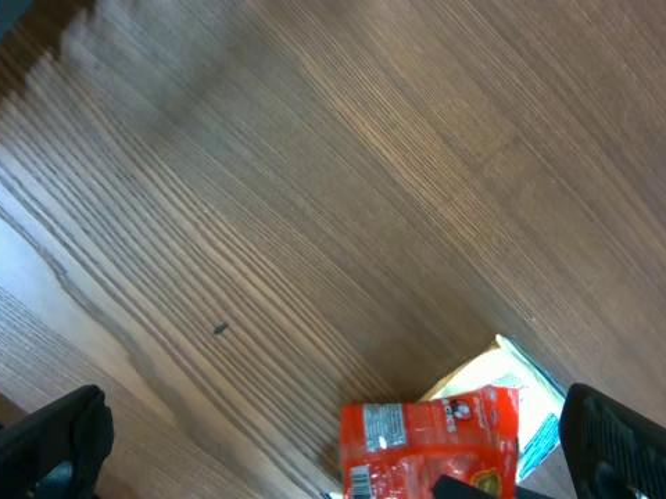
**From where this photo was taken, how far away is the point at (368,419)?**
0.356 meters

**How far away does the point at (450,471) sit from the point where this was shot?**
0.339 meters

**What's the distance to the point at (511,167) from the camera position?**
0.377 meters

